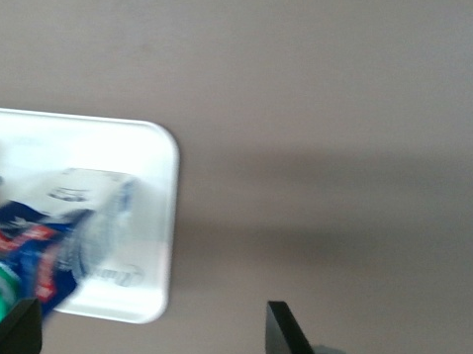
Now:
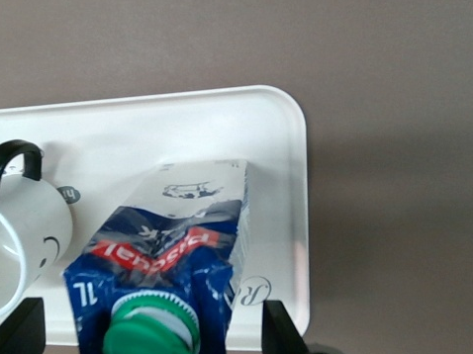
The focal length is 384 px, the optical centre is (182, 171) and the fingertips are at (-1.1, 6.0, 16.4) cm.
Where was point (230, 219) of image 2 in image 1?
[69, 222]
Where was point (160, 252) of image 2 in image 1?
[16, 237]
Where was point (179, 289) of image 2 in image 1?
[11, 263]
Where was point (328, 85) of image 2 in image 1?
[201, 128]
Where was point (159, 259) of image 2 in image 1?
[12, 242]
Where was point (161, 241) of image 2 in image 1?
[22, 230]
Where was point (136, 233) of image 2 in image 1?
[8, 222]
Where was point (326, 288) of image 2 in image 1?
[184, 280]
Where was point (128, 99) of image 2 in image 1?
[47, 114]
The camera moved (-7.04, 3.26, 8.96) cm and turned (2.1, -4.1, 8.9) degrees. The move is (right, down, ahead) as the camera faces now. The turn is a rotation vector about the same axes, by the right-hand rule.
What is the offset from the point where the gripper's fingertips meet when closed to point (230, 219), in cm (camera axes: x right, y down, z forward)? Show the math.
Match in image 1: (69, 222)
Lens distortion: small
With the camera's turn undone = (69, 222) rotated by (-2.1, 4.1, -8.9) degrees = (108, 250)
Parallax in x = 108 - 230 = -122 px
Pixels from centre = 108 - 182 = -74 px
Depth = (focal length * move right - pixels from centre * move ahead) / parallax = (384 * (-7.04) - (-74) * 8.96) / (-122) = (-2703.36 - (-663.04)) / (-122) = -2040.32 / (-122) = 16.7 cm
Right of the camera = (x - centre x) * depth / focal length = (230 - 182) * 16.7 / 384 = 2.1 cm
Down from the camera = (y - centre y) * depth / focal length = (219 - 171) * 16.7 / 384 = 2.1 cm
Offset = (right, down, depth) - fingertips = (2.1, 2.1, 16.7) - (-1.1, 6.0, 16.4) = (3.2, -3.9, 0.3) cm
Is that point where the fingertips would close? no
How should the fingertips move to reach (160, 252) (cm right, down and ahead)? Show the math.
Match in image 1: (16, 237)
Lens distortion: small
With the camera's turn undone = (16, 237) rotated by (-2.1, 4.1, -8.9) degrees = (59, 272)
Parallax in x = 59 - 160 = -101 px
Pixels from centre = 59 - 182 = -123 px
Depth = (focal length * move right - pixels from centre * move ahead) / parallax = (384 * (-7.04) - (-123) * 8.96) / (-101) = (-2703.36 - (-1102.08)) / (-101) = -1601.28 / (-101) = 15.9 cm
Right of the camera = (x - centre x) * depth / focal length = (160 - 182) * 15.9 / 384 = -0.9 cm
Down from the camera = (y - centre y) * depth / focal length = (252 - 171) * 15.9 / 384 = 3.4 cm
Offset = (right, down, depth) - fingertips = (-0.9, 3.4, 15.9) - (-1.1, 6.0, 16.4) = (0.2, -2.6, -0.5) cm
Is that point where the fingertips would close? no
